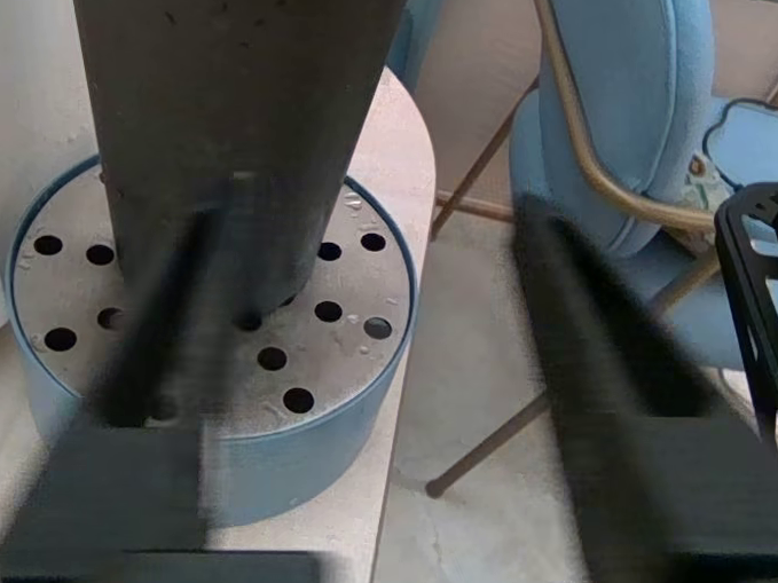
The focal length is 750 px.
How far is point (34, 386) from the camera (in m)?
0.202
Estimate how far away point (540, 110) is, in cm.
95.0
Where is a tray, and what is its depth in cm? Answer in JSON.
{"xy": [261, 474], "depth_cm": 20.2}
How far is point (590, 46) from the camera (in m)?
0.718
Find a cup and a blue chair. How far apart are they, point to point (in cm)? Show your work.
Cup: at (240, 62), depth ≈ 13.9 cm
Blue chair: at (629, 40), depth ≈ 62.4 cm
Difference in the image plane ≈ 30.7 cm
Depth difference = 62.4 - 13.9 = 48.5 cm
Distance = sqrt(difference in the image plane^2 + depth difference^2) = sqrt(30.7^2 + 48.5^2) = 57.4 cm
